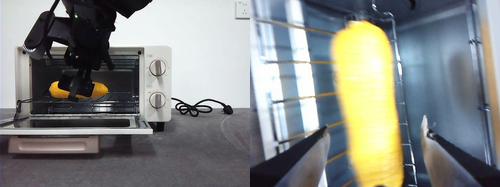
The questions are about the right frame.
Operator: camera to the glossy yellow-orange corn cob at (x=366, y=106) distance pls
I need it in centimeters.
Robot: 14.2 cm
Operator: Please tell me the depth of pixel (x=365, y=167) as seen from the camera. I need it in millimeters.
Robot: 151 mm
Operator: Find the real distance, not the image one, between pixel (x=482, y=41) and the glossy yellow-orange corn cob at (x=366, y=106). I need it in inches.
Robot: 3.0 in
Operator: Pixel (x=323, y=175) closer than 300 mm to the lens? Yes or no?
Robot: Yes
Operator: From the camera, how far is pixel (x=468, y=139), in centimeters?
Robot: 29.2 cm
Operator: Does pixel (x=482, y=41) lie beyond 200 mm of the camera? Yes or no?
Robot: No
